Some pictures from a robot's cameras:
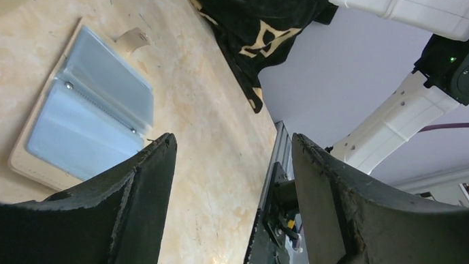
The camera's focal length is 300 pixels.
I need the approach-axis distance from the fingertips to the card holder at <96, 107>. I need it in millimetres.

approximately 70mm

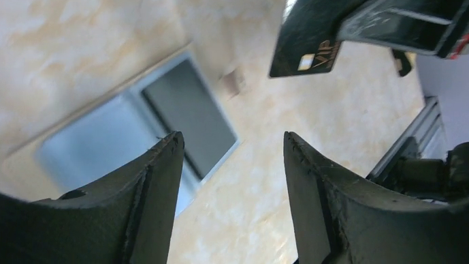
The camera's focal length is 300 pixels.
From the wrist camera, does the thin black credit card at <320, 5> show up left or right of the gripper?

right

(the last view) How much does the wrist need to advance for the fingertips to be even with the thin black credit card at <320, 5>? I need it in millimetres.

approximately 74mm

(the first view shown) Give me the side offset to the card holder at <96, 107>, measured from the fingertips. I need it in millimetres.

left 113mm

